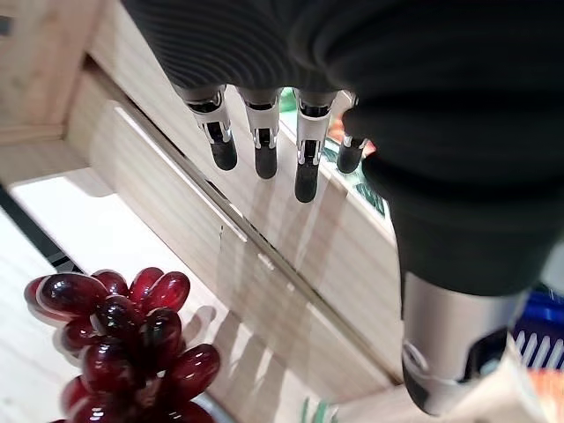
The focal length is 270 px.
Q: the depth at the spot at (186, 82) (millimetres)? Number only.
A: 83
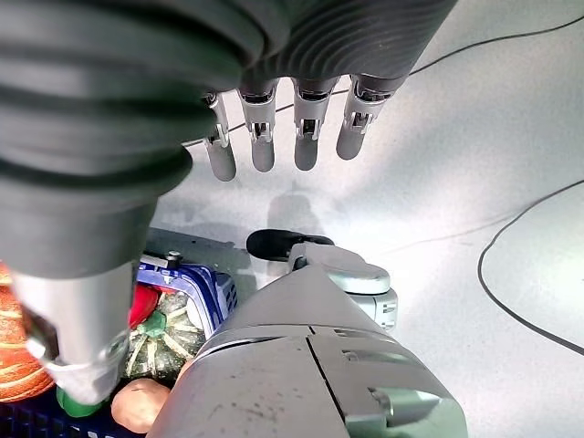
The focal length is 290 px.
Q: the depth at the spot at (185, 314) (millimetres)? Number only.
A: 464
